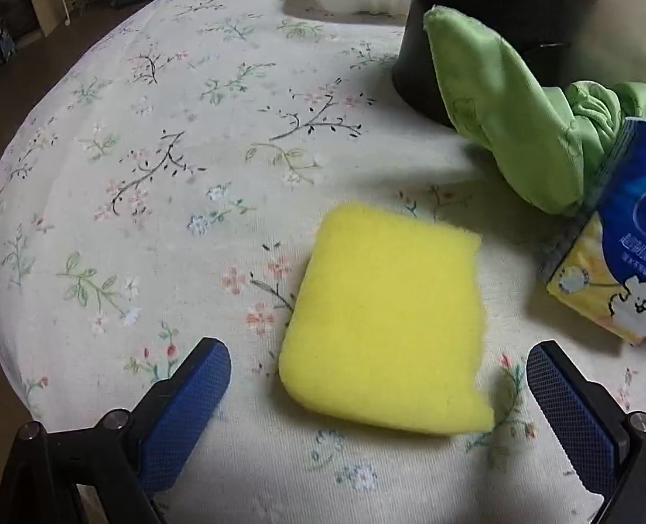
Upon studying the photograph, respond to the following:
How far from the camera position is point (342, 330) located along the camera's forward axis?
0.102 m

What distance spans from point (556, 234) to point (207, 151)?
0.559 ft

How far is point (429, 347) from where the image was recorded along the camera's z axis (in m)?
0.098

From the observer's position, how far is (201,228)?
14.5 cm

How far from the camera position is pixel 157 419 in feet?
0.242

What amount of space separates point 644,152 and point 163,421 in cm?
15.7

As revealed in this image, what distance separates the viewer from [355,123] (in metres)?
0.174

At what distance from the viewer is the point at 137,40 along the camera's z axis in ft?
0.800

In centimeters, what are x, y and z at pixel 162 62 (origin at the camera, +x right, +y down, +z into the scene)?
(-12.6, -14.4, 22.1)

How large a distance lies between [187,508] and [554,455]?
0.125 meters

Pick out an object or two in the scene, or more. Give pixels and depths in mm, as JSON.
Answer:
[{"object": "flat yellow sponge", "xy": [389, 319], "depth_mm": 103}, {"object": "green cloth", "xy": [501, 124], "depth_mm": 105}, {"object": "black container", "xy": [492, 2], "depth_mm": 112}]

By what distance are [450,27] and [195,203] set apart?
122mm

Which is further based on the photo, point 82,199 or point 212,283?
point 82,199

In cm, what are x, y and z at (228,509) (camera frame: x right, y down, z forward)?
(-3.3, 7.7, 9.2)

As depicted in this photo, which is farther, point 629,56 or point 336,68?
point 336,68

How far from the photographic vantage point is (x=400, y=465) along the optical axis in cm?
9.8

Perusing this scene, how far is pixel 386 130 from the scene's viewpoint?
17.1 cm

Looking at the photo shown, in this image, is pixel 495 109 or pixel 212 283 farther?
pixel 212 283
